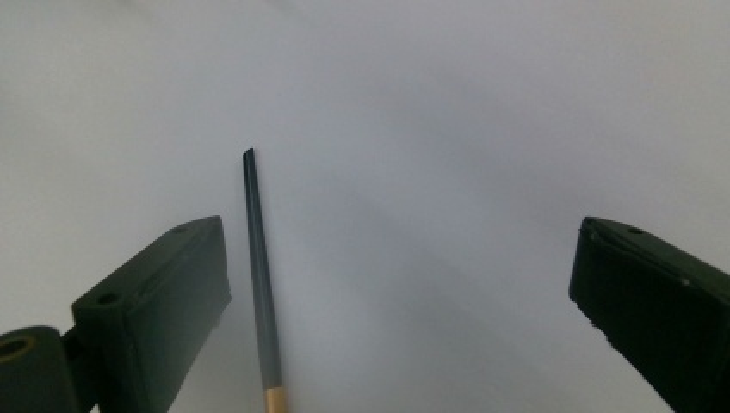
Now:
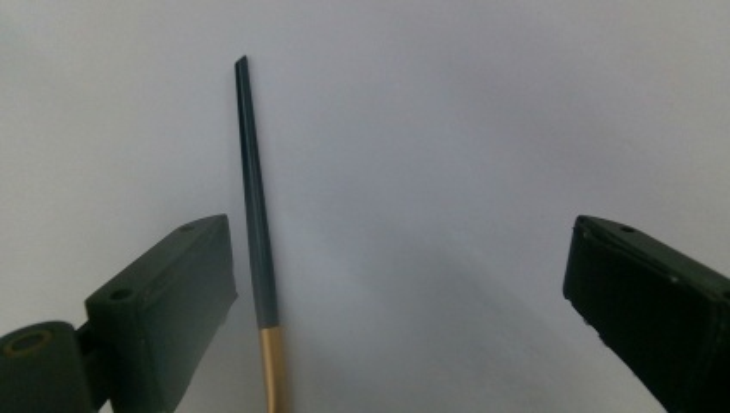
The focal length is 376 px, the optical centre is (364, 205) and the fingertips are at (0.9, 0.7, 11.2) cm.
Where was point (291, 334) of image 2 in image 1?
[294, 394]
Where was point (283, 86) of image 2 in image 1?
[284, 171]
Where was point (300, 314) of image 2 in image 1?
[302, 373]
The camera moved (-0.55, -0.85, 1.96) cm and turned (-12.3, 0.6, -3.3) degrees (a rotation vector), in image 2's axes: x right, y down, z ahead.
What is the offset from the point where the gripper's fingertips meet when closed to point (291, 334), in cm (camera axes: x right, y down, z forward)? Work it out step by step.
Match in image 1: (294, 394)
Lens distortion: small
Without the rotation = (294, 394) rotated by (12.3, -0.6, 3.3) degrees = (288, 298)
Shift in y = 298 - 334 = -36 px
Pixels from centre = 298 - 205 = 93 px
Depth = (focal length × move down - pixels from centre × move ahead) / shift = (376 × (-0.85) - 93 × 1.96) / (-36) = (-319.6 - 182.28) / (-36) = -501.88 / (-36) = 13.9 cm
Right of the camera = (x - centre x) × depth / focal length = (291 - 364) × 13.9 / 376 = -2.7 cm
Down from the camera = (y - centre y) × depth / focal length = (334 - 205) × 13.9 / 376 = 4.8 cm
Offset = (right, down, depth) - fingertips = (-2.7, 4.8, 13.9) - (0.9, 0.7, 11.2) = (-3.6, 4.1, 2.7) cm
Would closing now pinch that exact spot? no
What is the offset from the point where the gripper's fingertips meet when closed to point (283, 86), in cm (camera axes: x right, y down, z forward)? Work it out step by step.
Match in image 1: (284, 171)
Lens distortion: small
Without the rotation = (284, 171) rotated by (12.3, -0.6, 3.3) degrees = (281, 82)
Shift in y = 82 - 86 = -4 px, too small to triangulate
Depth by eye ≈ 15.4 cm
Right of the camera = (x - centre x) × depth / focal length = (283 - 364) × 15.4 / 376 = -3.3 cm
Down from the camera = (y - centre y) × depth / focal length = (86 - 205) × 15.4 / 376 = -4.9 cm
Offset = (right, down, depth) - fingertips = (-3.3, -4.9, 15.4) - (0.9, 0.7, 11.2) = (-4.2, -5.6, 4.2) cm
Would closing now pinch that exact spot? no
